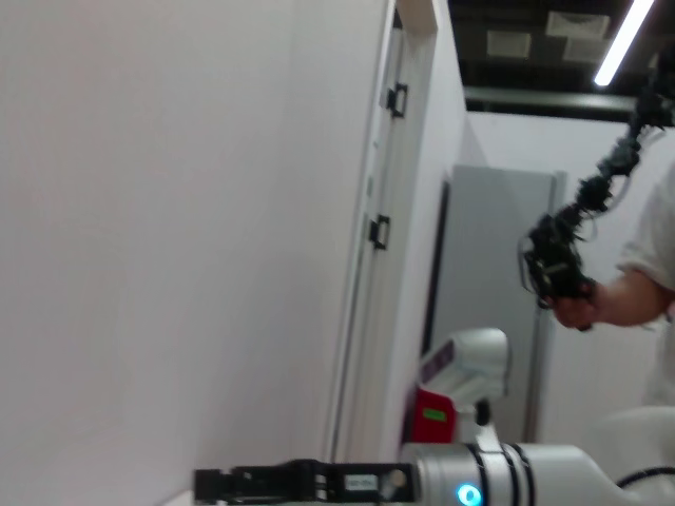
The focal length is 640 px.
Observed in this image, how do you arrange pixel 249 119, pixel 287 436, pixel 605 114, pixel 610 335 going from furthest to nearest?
pixel 605 114 → pixel 610 335 → pixel 287 436 → pixel 249 119

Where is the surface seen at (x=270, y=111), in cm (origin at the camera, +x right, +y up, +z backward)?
(-7.8, 18.1, -81.1)

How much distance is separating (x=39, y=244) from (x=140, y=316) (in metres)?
0.158

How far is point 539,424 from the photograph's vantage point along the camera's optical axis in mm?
2263

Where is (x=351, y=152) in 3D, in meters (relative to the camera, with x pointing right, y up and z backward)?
(0.036, 0.187, -1.172)

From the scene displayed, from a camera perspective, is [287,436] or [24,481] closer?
[24,481]

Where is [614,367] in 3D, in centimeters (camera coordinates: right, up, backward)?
(96.4, -38.7, -221.8)

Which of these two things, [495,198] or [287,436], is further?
[495,198]

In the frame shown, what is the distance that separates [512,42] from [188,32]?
342.4cm

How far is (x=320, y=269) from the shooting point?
110.7 cm

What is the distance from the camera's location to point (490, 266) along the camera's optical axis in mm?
2375

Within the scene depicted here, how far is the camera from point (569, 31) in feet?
11.440

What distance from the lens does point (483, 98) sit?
3.913 meters

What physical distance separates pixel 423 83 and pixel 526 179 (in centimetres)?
93.1

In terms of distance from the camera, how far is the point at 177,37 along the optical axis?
0.594m

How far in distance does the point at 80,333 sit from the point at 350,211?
75.2 cm

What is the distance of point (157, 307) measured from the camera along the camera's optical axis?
637mm

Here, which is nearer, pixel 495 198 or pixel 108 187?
pixel 108 187

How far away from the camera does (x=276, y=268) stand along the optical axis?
0.916 metres

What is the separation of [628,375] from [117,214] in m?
2.083

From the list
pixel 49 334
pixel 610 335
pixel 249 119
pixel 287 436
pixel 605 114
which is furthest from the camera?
pixel 605 114

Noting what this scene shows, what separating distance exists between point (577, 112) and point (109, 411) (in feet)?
12.017

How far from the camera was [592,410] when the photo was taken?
7.312ft
